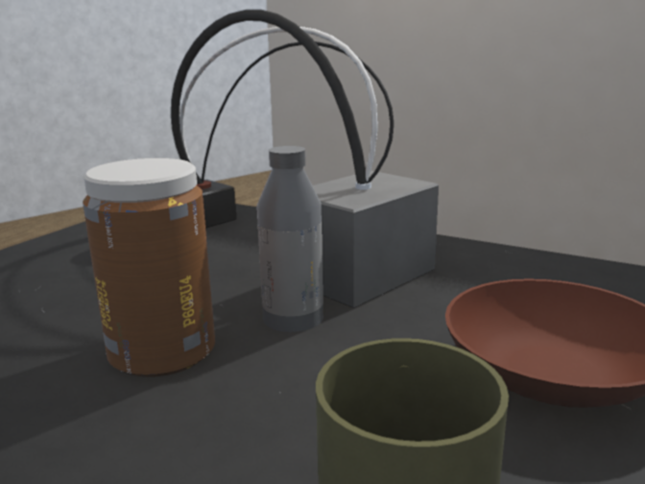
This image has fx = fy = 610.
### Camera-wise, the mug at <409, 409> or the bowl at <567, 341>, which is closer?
The mug

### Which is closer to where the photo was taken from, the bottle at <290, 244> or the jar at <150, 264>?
The jar

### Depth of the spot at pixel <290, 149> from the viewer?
49.5 cm

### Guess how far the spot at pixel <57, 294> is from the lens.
60.4 cm

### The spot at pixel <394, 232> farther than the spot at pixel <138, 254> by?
15.8 cm

